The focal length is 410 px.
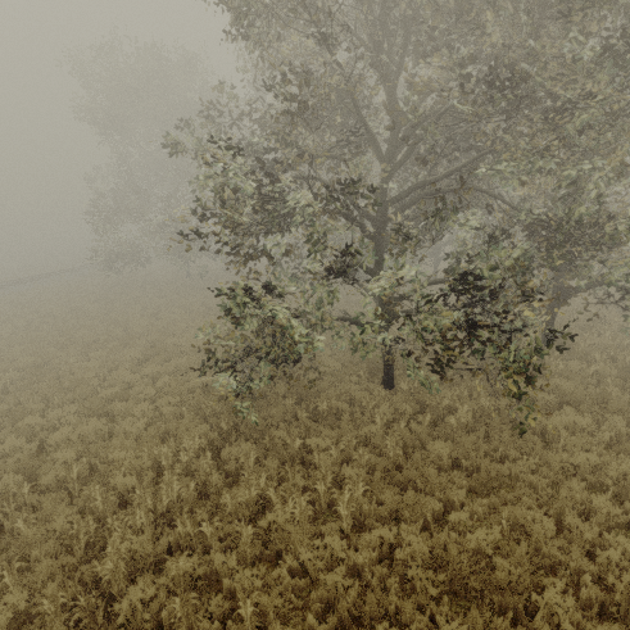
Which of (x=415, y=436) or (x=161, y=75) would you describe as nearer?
(x=415, y=436)

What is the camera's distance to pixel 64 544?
24.5 feet

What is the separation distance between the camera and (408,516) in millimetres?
7303

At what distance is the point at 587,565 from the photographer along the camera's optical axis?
6016mm

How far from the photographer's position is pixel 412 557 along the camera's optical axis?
20.9 ft

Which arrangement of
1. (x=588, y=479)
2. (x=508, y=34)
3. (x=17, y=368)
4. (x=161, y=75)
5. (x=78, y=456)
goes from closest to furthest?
(x=588, y=479) < (x=508, y=34) < (x=78, y=456) < (x=17, y=368) < (x=161, y=75)

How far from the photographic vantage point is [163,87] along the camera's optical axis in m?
27.7

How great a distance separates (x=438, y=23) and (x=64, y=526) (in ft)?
41.8

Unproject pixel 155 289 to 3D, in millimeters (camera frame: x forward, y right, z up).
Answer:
(29497, -11213, 1817)

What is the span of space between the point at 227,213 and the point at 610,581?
342 inches

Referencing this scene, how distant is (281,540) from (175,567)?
170 centimetres

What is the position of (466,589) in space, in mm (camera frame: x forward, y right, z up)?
(6079, 2278, -4112)

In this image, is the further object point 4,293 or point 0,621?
point 4,293

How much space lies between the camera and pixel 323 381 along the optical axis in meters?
12.5

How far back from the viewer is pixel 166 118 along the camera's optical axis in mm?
27983

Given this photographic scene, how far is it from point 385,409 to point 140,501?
588 centimetres

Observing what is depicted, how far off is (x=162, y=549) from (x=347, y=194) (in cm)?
724

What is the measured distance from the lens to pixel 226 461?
30.4ft

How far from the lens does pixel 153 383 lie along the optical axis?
47.4 feet

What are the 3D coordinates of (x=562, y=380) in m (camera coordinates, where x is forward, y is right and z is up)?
(11.01, 6.79, -1.79)

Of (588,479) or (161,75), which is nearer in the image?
(588,479)

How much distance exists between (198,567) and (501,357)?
6194 mm

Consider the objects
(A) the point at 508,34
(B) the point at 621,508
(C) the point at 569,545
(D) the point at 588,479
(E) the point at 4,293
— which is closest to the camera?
(C) the point at 569,545
